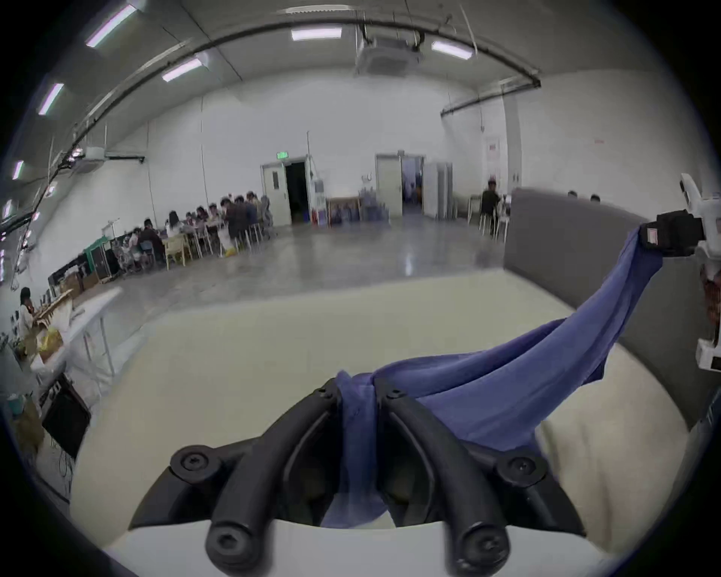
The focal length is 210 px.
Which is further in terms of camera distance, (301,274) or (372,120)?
(372,120)

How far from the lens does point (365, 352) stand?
602 mm

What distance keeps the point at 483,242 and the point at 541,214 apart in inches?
136.07

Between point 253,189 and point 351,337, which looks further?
point 253,189

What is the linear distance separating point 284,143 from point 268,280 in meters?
5.13

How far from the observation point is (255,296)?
2.11 m

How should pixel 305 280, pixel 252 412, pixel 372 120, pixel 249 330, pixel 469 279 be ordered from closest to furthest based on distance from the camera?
pixel 252 412
pixel 249 330
pixel 469 279
pixel 305 280
pixel 372 120

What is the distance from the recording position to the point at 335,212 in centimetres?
591.5

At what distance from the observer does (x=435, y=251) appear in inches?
128.56

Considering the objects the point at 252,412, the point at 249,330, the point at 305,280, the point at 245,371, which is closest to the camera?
the point at 252,412

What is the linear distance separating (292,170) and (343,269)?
195.42 inches

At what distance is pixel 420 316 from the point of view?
74.5 centimetres

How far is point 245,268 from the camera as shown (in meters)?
3.01

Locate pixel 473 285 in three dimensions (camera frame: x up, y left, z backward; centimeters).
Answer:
(2.0, -55.0, -94.5)

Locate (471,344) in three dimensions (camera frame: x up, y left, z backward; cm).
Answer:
(-16.9, -34.0, -58.7)

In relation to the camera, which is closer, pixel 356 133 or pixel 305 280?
pixel 305 280

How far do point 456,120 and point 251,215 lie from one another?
7452 mm

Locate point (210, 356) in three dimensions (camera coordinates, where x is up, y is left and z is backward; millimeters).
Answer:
(-228, 510, -589)

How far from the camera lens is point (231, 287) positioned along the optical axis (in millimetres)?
2376

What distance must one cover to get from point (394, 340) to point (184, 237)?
5.18 m

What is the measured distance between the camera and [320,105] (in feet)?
15.77

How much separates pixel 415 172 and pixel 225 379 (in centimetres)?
792.3

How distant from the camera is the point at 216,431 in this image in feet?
1.15
